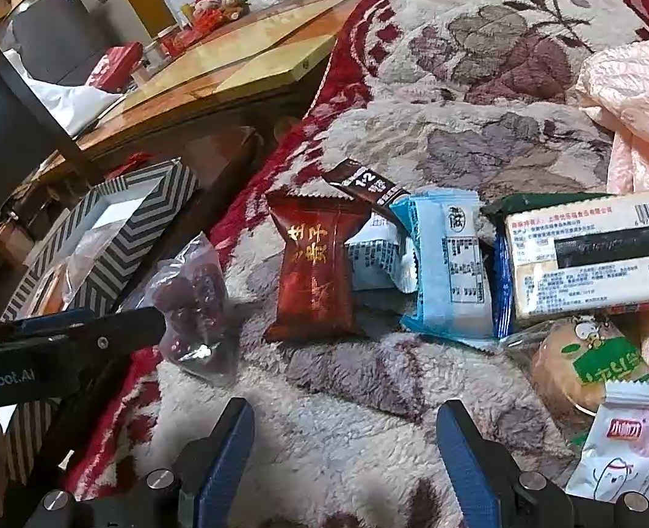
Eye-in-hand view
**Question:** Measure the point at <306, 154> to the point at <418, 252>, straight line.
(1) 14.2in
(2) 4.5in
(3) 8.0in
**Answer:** 3

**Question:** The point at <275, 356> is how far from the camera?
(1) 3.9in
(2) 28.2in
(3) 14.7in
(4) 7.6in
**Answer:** 4

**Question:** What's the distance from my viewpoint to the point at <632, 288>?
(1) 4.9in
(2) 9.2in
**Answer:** 1

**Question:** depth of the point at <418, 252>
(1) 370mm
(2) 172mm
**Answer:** 2

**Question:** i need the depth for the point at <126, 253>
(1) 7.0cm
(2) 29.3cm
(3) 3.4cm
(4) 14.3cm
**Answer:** 2

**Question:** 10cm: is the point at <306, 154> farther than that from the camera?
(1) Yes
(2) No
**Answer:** 1

